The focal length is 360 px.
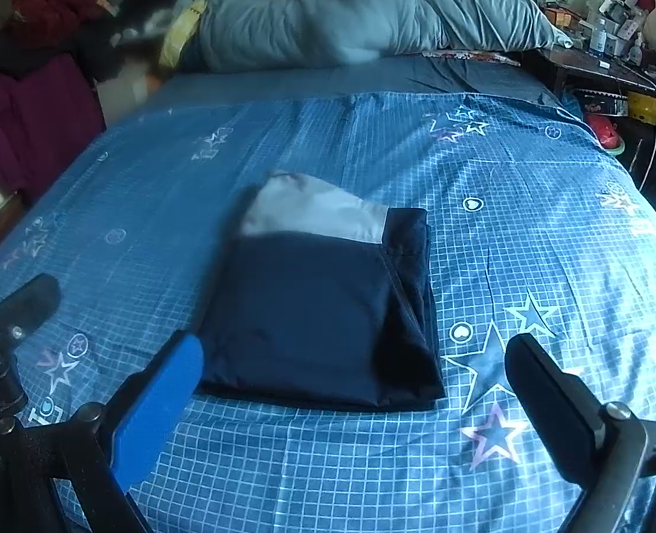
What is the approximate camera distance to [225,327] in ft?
1.276

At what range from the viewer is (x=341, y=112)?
2.771 ft

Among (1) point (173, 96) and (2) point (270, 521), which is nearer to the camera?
(2) point (270, 521)

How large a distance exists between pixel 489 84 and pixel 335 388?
1037 millimetres

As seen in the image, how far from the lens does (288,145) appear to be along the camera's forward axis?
74.5 cm

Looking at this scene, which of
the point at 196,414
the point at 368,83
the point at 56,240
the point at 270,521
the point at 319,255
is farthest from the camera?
the point at 368,83

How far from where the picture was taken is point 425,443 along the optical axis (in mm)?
319

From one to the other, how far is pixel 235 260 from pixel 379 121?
0.528 meters

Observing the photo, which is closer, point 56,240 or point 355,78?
point 56,240

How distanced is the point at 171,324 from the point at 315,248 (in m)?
0.219

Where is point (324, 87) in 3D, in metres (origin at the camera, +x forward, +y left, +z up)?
(0.990, 0.017, 0.532)

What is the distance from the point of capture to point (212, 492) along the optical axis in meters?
0.291

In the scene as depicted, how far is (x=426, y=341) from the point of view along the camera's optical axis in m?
0.369

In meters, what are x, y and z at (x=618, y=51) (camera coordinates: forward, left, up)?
(1.010, -1.305, 0.937)

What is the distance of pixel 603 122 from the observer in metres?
1.086

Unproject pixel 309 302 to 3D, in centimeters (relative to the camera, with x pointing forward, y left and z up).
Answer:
(40.7, 2.1, -4.1)

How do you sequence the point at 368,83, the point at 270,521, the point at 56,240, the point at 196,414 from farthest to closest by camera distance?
the point at 368,83
the point at 56,240
the point at 196,414
the point at 270,521

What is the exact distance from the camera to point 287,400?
356 mm

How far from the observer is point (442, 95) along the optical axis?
886mm

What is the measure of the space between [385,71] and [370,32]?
0.495 ft

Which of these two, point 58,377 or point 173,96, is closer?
point 58,377

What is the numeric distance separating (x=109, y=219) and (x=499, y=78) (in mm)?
1194

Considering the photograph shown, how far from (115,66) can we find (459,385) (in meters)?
1.587
